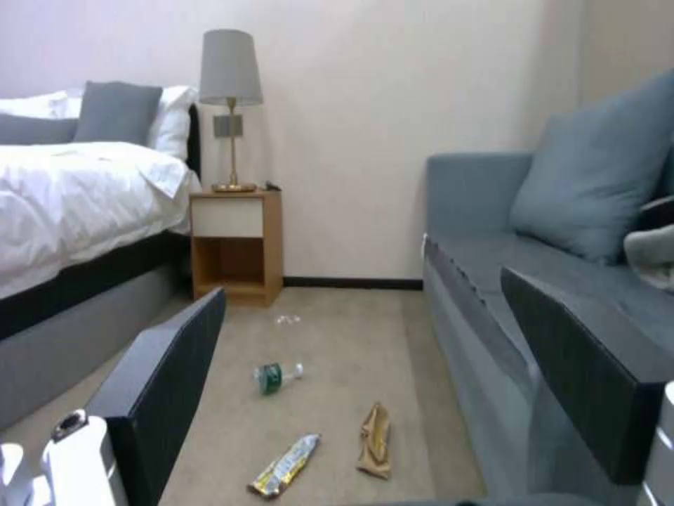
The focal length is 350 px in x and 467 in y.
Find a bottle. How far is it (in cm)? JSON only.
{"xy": [270, 377], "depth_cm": 106.9}
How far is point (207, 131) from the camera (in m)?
1.998
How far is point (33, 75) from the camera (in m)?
2.070
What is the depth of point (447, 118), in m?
1.853
